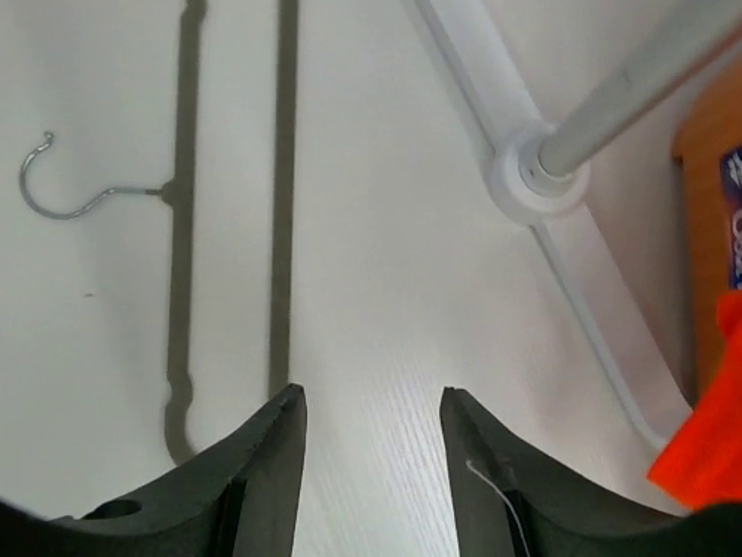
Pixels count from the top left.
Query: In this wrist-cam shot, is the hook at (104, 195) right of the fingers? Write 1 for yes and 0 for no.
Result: 0
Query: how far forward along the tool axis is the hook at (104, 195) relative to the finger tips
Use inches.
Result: Only counting the approach direction, the hook at (104, 195) is forward of the fingertip plane by 8.0 inches.
